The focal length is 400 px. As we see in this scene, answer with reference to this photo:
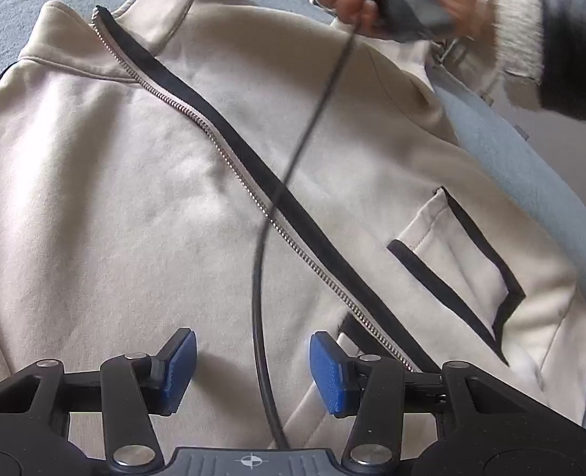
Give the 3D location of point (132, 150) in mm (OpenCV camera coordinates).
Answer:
(-79, -44, 184)

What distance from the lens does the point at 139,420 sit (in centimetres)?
6.7

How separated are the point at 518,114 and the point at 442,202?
1390mm

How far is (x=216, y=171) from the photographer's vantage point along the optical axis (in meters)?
0.206

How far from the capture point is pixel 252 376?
14.9cm

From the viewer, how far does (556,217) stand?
1.514ft

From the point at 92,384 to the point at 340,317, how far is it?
4.98 inches

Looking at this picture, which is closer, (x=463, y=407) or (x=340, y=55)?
(x=463, y=407)

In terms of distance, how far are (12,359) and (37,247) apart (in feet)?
0.156

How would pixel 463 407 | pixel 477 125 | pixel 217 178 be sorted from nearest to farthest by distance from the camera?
pixel 463 407
pixel 217 178
pixel 477 125

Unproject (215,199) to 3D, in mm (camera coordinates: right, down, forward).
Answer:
(-38, -19, 195)

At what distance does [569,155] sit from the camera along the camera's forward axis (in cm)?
132.6

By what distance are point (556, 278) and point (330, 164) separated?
0.245 metres

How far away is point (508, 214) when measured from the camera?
0.321 m

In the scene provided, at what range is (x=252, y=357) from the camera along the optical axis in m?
0.154

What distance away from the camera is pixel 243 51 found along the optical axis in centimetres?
27.1

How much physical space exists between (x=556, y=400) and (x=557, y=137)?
1478mm

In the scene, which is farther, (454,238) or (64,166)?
(454,238)

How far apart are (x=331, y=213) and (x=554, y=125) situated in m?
1.546

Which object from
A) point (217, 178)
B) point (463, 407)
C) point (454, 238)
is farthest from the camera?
point (454, 238)

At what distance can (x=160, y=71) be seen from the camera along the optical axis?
0.219 m

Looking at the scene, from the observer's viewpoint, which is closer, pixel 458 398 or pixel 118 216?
pixel 458 398

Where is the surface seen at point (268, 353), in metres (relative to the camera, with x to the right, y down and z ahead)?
(-0.009, 0.047, 0.158)
